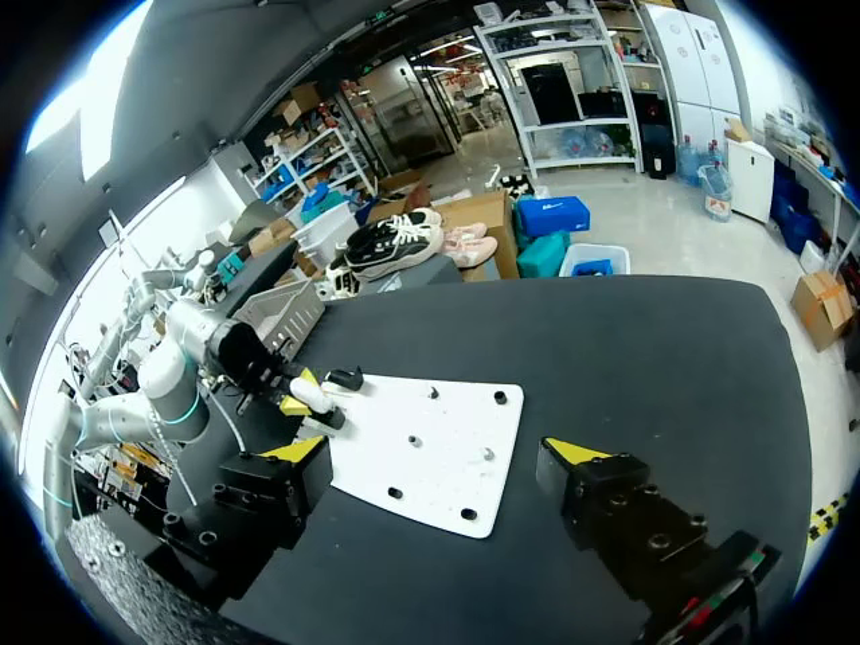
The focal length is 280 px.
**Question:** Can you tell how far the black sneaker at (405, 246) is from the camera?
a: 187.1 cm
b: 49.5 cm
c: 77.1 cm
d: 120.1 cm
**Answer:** c

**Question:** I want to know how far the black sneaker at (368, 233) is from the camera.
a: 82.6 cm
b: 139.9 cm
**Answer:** a

